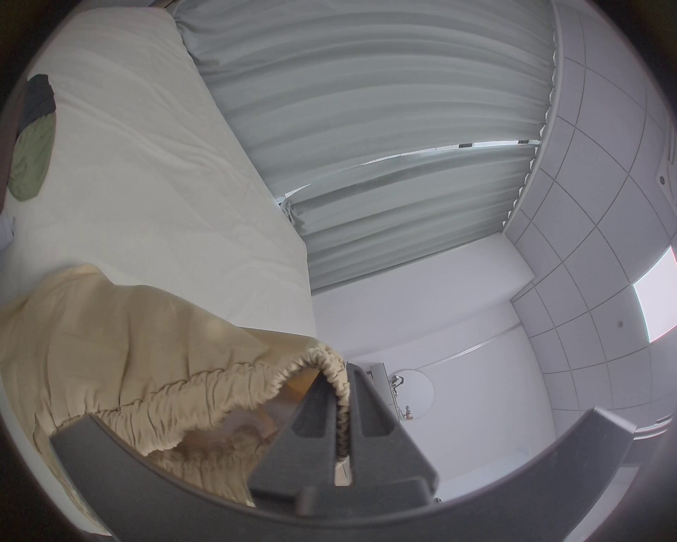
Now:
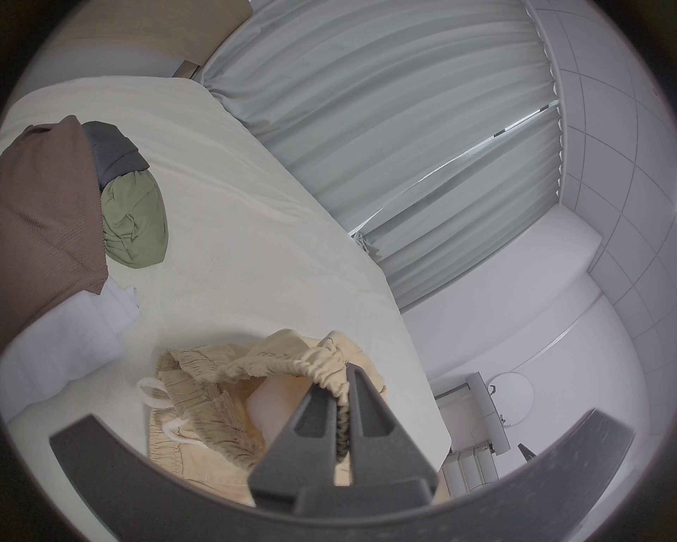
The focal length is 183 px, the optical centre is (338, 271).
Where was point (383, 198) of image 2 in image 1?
[319, 170]
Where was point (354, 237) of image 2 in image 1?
[282, 204]
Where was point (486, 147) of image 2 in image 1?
[444, 154]
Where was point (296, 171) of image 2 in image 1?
[232, 119]
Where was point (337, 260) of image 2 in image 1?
[235, 220]
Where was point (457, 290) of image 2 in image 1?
[379, 283]
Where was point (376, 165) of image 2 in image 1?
[319, 134]
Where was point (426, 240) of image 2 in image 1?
[356, 226]
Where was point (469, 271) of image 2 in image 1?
[395, 268]
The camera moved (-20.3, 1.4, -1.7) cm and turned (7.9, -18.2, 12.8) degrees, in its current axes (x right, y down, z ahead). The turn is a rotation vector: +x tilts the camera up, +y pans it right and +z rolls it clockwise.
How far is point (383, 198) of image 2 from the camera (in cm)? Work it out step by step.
Match in image 1: (319, 170)
Lens distortion: too large to triangulate
Estimated depth: about 121.9 cm
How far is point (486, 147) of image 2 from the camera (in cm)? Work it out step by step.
Match in image 1: (444, 154)
Lens distortion: too large to triangulate
Estimated depth: about 96.9 cm
